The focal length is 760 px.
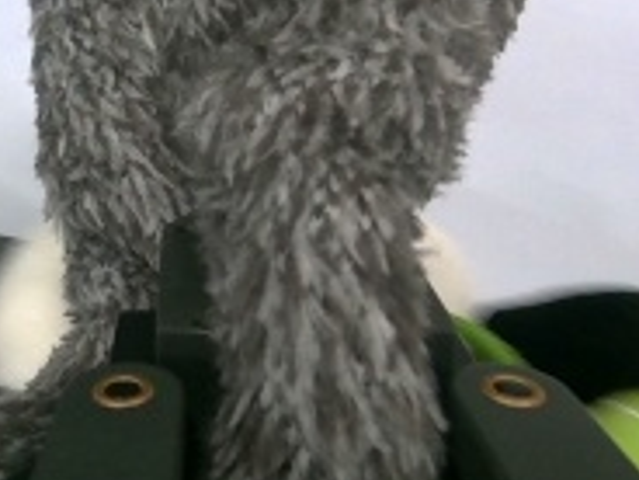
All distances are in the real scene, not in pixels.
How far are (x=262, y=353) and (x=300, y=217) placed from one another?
0.52 inches

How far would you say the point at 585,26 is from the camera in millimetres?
295

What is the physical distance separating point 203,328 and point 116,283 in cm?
3.1

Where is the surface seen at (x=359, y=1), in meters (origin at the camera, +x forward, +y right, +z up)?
(0.078, 0.004, 0.024)

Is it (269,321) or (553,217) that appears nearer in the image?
(269,321)

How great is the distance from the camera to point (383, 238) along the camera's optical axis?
74 millimetres

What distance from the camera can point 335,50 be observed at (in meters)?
0.077

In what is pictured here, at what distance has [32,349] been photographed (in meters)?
0.182

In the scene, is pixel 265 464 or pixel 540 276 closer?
pixel 265 464

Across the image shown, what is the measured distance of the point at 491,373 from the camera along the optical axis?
8.2 cm

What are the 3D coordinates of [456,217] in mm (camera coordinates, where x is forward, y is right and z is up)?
(275, 47, 8)

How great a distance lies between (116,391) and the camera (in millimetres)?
75

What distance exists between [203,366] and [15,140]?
0.265 metres

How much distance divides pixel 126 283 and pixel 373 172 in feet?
0.146

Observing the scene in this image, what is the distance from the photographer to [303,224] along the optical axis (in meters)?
0.072

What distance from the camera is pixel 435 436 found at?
0.240 ft

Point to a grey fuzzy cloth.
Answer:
(293, 71)
